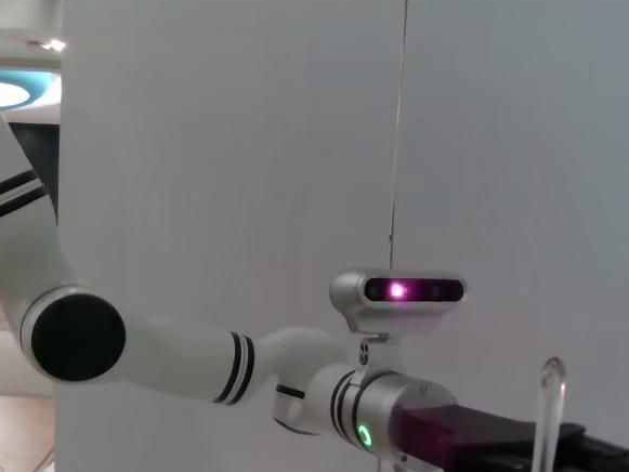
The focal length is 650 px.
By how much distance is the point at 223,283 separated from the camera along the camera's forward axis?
2.394ft

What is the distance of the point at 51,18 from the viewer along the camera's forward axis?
4083 millimetres

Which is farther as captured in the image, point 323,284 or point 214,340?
point 323,284

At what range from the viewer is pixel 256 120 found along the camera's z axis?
0.720 metres

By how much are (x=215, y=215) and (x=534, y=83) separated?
1.230 ft

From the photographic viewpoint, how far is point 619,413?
28.61 inches

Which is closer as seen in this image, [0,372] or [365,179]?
[365,179]

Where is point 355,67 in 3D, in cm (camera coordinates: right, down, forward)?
(4.5, -18.3, 71.5)

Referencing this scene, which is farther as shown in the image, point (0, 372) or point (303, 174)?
point (0, 372)

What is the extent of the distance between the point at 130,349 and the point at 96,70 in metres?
0.373

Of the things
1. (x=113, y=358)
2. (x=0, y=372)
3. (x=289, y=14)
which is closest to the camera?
(x=113, y=358)

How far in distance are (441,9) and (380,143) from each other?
0.512 feet

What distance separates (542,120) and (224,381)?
443mm

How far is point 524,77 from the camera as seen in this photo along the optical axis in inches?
28.02

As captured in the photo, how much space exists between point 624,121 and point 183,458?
610 mm

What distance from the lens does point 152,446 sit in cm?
74.0

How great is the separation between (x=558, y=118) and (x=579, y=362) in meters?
0.269

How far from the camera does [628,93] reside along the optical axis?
71.0 centimetres

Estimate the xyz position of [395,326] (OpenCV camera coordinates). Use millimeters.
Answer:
(65, 72, 519)

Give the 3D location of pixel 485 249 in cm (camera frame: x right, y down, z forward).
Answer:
(18.9, 1.5, 72.1)

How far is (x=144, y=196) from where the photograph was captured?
0.727 metres

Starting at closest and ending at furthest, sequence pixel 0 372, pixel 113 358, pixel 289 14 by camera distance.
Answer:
pixel 113 358 < pixel 289 14 < pixel 0 372

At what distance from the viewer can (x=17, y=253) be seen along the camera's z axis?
444 mm
